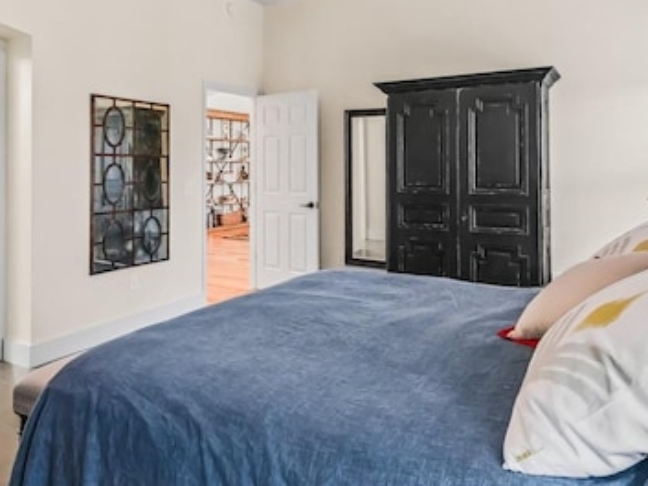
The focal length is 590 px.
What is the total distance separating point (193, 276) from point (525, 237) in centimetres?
278

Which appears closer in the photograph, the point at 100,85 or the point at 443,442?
the point at 443,442

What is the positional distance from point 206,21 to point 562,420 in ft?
15.7

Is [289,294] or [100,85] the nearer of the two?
[289,294]

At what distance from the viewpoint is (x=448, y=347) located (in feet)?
5.86

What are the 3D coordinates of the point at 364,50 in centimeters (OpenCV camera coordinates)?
(37, -181, 532)

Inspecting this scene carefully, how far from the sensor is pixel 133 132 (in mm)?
4457

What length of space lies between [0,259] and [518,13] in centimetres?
428

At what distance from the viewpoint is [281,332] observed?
6.27ft

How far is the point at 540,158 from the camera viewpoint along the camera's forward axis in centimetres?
401

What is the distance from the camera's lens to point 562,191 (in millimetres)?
4638

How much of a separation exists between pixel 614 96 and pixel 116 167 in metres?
3.79

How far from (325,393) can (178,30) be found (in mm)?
4148

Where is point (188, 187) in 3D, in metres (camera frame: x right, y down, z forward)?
(-1.19, -0.49, 5.07)

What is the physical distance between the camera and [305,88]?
568 cm

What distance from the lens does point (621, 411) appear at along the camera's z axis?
1088 mm

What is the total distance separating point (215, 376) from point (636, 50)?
13.5 ft

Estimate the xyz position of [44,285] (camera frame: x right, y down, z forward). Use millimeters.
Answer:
(-1856, 267, 3914)

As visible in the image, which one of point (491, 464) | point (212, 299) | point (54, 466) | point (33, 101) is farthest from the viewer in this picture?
point (212, 299)

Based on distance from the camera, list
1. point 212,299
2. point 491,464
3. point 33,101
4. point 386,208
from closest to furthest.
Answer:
point 491,464 < point 33,101 < point 386,208 < point 212,299

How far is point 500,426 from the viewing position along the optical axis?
128 cm

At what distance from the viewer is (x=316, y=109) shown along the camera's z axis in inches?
215

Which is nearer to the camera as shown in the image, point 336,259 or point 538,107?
point 538,107
